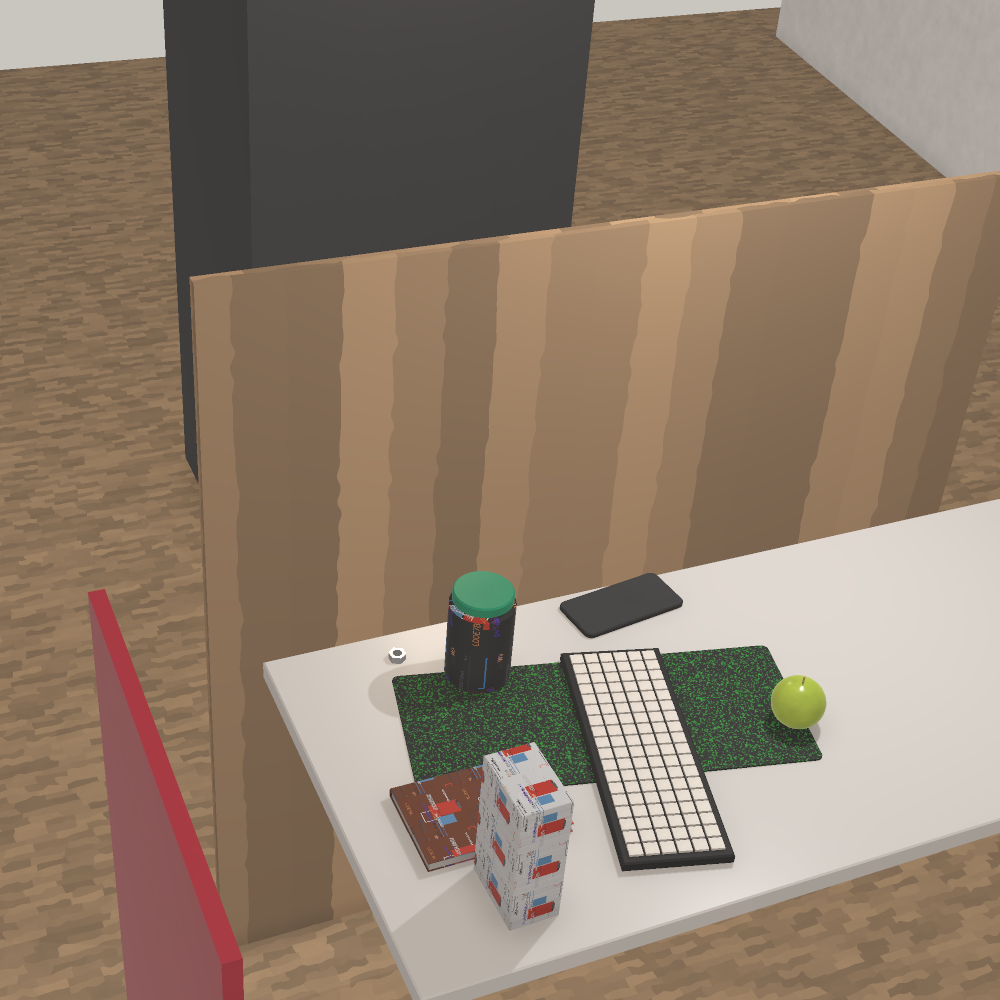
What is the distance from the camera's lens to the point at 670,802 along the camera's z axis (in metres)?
1.88

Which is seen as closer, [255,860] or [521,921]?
[521,921]

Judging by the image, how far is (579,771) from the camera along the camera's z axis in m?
1.93

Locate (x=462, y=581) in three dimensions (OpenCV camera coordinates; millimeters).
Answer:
(-46, 100, 1989)

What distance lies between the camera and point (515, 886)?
1691 mm

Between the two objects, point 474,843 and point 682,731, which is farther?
point 682,731

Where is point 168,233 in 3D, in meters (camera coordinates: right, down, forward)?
(-0.980, -0.788, 4.804)

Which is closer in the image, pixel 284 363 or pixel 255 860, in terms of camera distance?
pixel 284 363

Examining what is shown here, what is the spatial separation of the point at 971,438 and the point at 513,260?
7.758 feet

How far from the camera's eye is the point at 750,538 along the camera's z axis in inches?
104.65

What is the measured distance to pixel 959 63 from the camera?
5402mm

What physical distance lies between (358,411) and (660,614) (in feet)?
1.61

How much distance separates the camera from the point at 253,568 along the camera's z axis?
2.27 meters

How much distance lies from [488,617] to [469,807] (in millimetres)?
234

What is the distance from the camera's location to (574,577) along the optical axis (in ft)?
8.34

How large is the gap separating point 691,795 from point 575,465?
658 mm

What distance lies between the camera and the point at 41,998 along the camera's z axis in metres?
2.60
